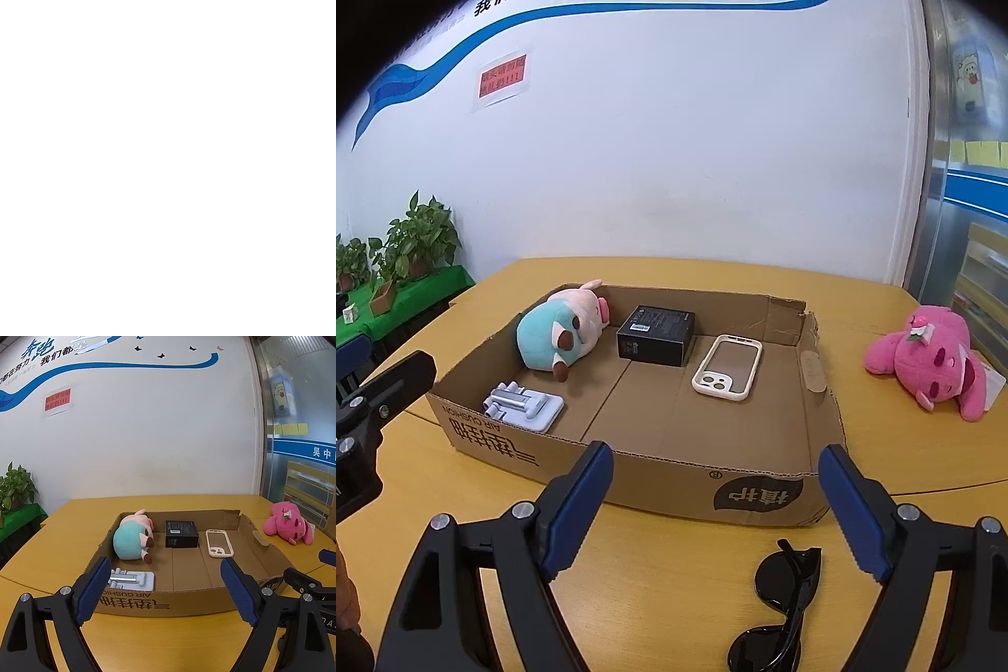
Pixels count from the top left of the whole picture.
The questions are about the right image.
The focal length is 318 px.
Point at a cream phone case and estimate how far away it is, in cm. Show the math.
Pixel: (727, 368)
Edges: (703, 359), (756, 375)
Span in pixels = sqrt((756 - 703)^2 + (375 - 359)^2) = 55 px
True span ≈ 8.1 cm
Depth = focal length * true span / span in pixels = 318 * 8.1 / 55 = 46.8 cm
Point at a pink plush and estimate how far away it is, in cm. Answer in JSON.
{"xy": [933, 354], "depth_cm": 38.4}
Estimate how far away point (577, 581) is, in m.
0.202
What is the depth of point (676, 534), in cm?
25.6
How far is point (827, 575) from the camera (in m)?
0.221
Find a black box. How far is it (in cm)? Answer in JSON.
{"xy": [659, 334], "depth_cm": 45.8}
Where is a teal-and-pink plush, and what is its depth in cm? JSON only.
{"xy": [558, 326], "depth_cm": 37.7}
